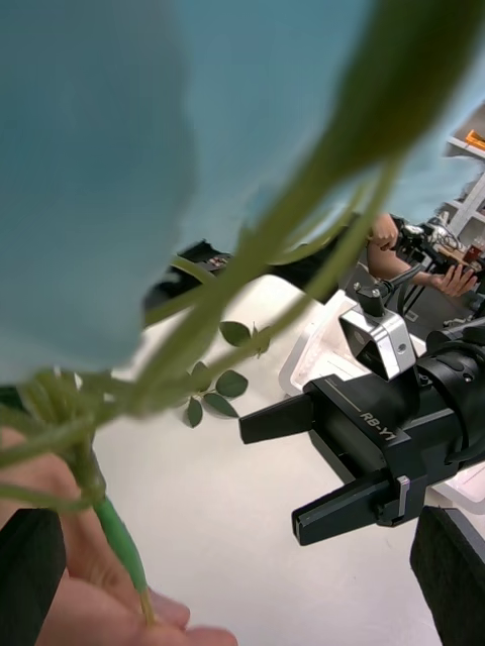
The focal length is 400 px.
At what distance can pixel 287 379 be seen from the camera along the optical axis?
63.0 centimetres

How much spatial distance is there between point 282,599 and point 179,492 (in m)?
0.151

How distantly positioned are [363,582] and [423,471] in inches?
11.27

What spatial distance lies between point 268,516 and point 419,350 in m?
0.480

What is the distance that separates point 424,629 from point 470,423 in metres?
0.318

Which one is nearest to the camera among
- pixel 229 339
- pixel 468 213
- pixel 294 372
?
pixel 294 372

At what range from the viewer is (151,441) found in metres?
0.491

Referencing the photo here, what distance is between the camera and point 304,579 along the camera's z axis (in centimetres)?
42.1

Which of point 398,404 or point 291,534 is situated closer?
point 398,404

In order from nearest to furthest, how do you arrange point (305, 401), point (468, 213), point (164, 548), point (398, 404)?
point (398, 404), point (305, 401), point (164, 548), point (468, 213)

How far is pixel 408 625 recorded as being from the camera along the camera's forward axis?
16.65 inches

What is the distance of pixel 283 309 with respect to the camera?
89.0cm

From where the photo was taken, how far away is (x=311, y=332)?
63.2cm

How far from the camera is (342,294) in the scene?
2.644 ft

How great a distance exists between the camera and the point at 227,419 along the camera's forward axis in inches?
22.51

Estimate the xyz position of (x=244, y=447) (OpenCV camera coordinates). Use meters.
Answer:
(0.005, 0.170, 0.541)

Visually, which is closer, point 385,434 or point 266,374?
point 385,434

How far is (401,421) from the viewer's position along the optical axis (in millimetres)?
262

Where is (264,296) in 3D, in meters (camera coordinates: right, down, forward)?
(0.057, -0.064, 0.943)

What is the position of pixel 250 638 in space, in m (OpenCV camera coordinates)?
(0.009, 0.288, 0.357)

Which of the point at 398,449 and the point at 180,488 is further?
the point at 180,488

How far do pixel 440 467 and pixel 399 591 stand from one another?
28.8 cm

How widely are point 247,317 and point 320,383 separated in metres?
0.531
